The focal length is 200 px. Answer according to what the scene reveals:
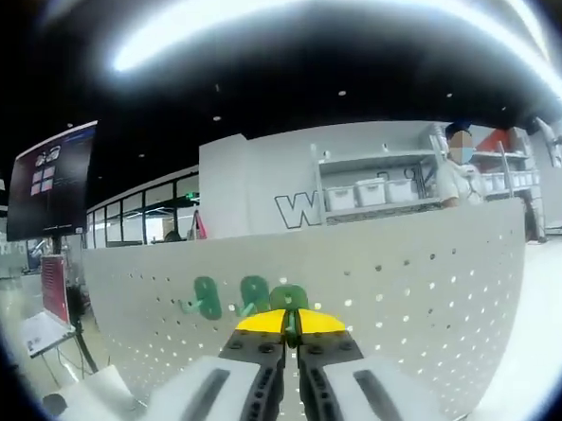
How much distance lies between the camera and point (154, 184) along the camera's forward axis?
3836 mm

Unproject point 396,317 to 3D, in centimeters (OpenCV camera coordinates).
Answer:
(9.8, 9.1, 13.3)

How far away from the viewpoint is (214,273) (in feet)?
0.555

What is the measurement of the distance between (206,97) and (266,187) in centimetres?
146.9

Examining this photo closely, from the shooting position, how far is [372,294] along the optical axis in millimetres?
139

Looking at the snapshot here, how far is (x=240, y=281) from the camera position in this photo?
0.536ft

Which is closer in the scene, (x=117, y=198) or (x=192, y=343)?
(x=192, y=343)

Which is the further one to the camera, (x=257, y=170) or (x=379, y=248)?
(x=257, y=170)

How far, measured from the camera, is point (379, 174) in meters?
2.452

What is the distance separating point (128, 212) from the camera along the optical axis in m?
4.111

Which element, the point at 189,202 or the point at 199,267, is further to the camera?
the point at 189,202

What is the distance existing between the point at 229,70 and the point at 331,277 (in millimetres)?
2180

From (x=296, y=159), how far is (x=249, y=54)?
5.216 feet

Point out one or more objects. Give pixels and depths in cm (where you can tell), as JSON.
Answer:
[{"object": "plate", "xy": [419, 296], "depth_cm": 13.0}, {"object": "monitor", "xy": [53, 178]}, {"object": "standing person", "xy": [461, 168]}]

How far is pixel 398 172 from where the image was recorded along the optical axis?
2442mm

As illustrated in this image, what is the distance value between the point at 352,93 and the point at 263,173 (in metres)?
1.638

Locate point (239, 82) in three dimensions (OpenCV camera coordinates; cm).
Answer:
(-46.7, -140.1, 184.0)

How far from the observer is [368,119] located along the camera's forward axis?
2614 millimetres
